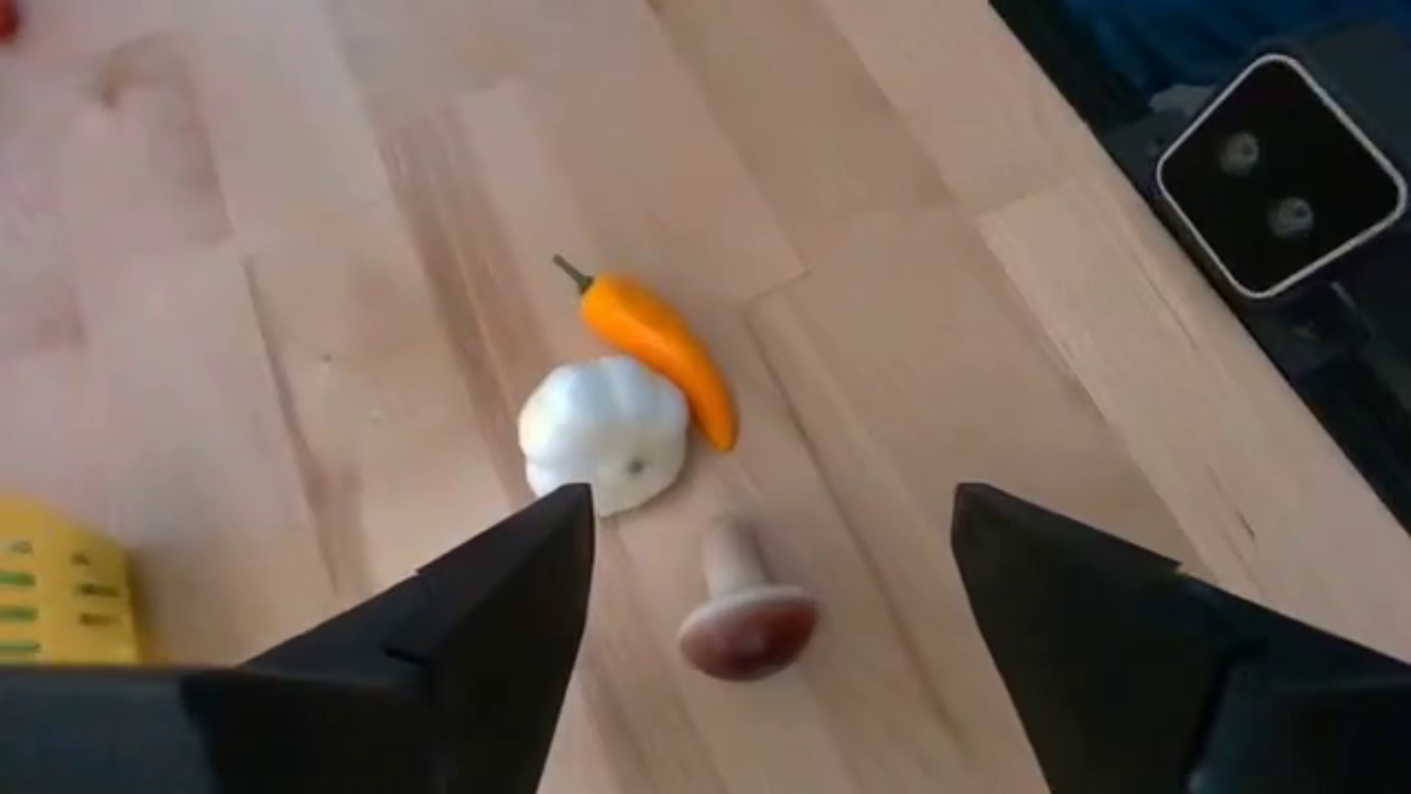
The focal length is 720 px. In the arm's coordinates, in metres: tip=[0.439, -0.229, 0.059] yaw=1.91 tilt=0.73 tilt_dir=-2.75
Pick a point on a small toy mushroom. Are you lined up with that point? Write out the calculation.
Small toy mushroom: pixel (746, 629)
Going straight down, the gripper lands at: (770, 574)
Gap right in the picture ≈ -0.005 m
Gap up in the picture ≈ -0.012 m
Picture right, in the arm's axes = (cos(yaw), sin(yaw)) = (cos(1.91), sin(1.91)) = (-0.333, 0.943)
Picture up, in the arm's axes = (-sin(yaw), cos(yaw)) = (-0.943, -0.333)
Move = gap right × picture right + gap up × picture up = -0.005 × (-0.333, 0.943) + (-0.012) × (-0.943, -0.333) = (0.013, -0.001) m
Target = tip + move = (0.439, -0.229) + (0.013, -0.001) = (0.452, -0.230) m
Distance to move = √(0.013² + (-0.001)²) = 0.013 m
Lined up (within 0.02 m)? 0.013 < 0.02, so yes
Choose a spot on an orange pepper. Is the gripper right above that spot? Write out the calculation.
Orange pepper: pixel (629, 318)
Going straight down, the gripper lands at: (770, 574)
Gap right in the picture ≈ -0.032 m
Gap up in the picture ≈ 0.061 m
Picture right, in the arm's axes = (cos(yaw), sin(yaw)) = (cos(1.91), sin(1.91)) = (-0.333, 0.943)
Picture up, in the arm's axes = (-sin(yaw), cos(yaw)) = (-0.943, -0.333)
Move = gap right × picture right + gap up × picture up = -0.032 × (-0.333, 0.943) + 0.061 × (-0.943, -0.333) = (-0.047, -0.050) m
Target = tip + move = (0.439, -0.229) + (-0.047, -0.050) = (0.392, -0.279) m
Distance to move = √((-0.047)² + (-0.050)²) = 0.069 m
Lined up (within 0.02 m)? 0.069 ≥ 0.02, so no
